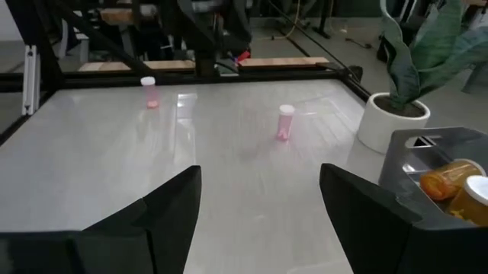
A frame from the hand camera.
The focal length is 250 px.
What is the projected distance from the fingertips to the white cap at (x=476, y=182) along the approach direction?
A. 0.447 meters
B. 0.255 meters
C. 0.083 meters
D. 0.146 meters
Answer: D
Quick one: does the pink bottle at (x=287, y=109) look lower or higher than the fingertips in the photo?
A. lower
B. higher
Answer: B
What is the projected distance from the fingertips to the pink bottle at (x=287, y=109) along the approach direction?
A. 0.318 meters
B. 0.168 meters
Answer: A
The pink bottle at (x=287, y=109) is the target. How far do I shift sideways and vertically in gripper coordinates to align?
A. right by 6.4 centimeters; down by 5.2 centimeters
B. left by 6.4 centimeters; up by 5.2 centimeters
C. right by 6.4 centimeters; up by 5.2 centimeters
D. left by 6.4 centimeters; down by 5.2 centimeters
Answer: A
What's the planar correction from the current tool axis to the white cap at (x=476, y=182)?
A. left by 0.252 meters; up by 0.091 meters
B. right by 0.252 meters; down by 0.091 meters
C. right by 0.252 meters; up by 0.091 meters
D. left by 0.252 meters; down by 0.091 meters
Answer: B
